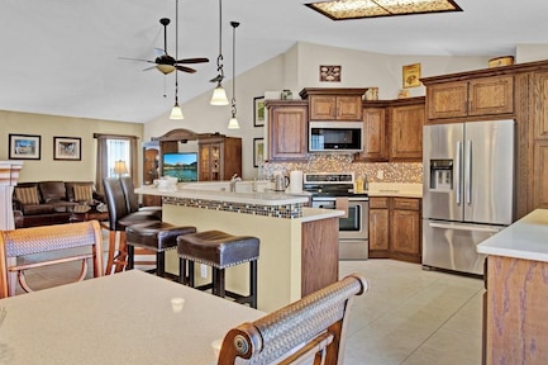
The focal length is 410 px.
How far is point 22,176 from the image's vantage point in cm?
861

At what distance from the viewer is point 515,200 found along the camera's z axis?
187 inches

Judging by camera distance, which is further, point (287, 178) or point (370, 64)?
point (370, 64)

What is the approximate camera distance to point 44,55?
5953 millimetres

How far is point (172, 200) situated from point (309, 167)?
2.81m

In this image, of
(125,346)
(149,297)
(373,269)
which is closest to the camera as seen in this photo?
(125,346)

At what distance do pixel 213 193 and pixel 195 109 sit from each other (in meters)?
5.47

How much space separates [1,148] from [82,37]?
4255mm

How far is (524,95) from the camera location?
469 cm

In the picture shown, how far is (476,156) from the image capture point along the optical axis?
480 cm

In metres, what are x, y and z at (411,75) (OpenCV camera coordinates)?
(1.98, -1.57, 6.29)

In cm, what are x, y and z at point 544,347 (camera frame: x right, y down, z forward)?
(116, 71, 196)

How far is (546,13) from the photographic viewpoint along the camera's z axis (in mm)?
4131

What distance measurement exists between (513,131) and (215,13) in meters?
3.62

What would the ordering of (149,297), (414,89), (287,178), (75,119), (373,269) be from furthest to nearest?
(75,119) > (414,89) > (373,269) > (287,178) > (149,297)

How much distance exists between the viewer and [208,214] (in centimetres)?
378

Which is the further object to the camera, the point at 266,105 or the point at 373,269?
the point at 266,105

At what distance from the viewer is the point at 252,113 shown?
763cm

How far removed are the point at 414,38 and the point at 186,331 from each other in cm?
527

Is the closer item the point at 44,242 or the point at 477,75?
the point at 44,242

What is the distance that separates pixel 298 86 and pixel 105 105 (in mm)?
4642

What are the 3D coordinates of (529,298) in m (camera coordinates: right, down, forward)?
(1.12, 0.51, 1.99)

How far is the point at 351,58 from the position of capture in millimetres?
6398
